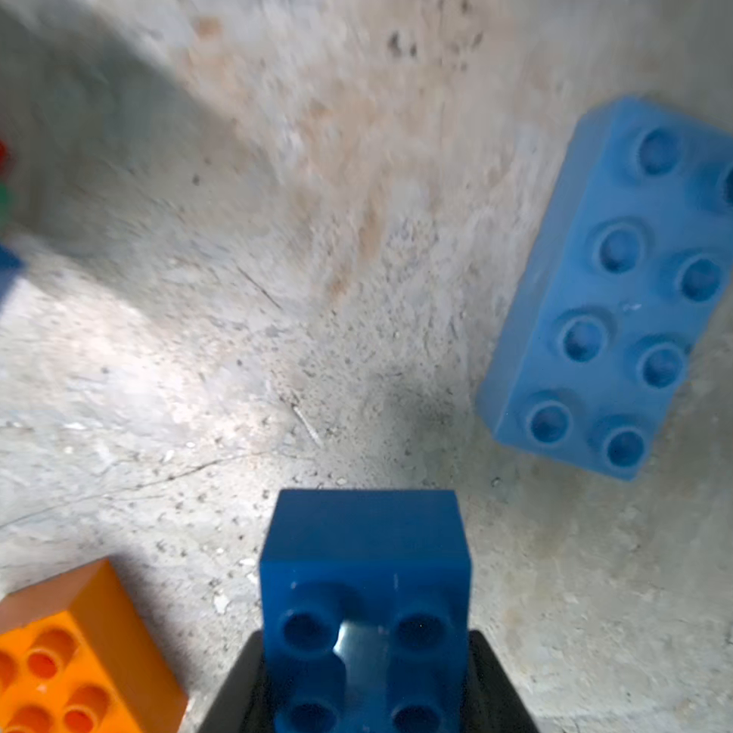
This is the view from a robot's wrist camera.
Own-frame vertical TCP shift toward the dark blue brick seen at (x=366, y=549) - Up.
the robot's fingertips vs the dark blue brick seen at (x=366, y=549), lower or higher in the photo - Lower.
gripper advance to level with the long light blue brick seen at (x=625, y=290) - 0.032 m.
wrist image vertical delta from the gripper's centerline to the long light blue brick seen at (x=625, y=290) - 0.056 m up.
